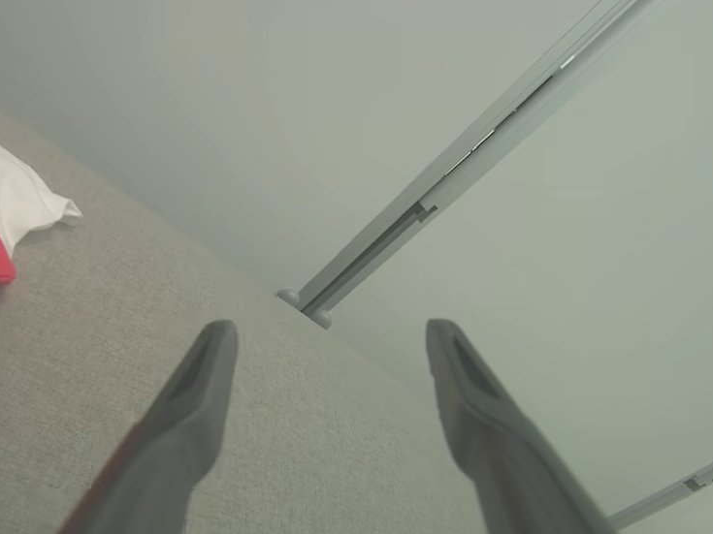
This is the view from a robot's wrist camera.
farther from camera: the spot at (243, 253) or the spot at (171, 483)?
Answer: Probably the spot at (243, 253).
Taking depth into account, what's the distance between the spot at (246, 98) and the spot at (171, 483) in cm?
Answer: Close to 62.2 cm.
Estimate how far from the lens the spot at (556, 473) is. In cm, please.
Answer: 6.7 cm or so.
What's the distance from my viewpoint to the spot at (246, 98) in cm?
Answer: 62.6 cm, roughly.
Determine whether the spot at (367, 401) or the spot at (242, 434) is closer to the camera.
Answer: The spot at (242, 434) is closest.
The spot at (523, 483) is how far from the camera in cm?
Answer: 6.7 cm.
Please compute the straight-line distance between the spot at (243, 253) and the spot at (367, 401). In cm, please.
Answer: Around 38.9 cm, point to point.
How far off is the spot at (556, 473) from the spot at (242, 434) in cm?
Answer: Straight line: 24.5 cm.
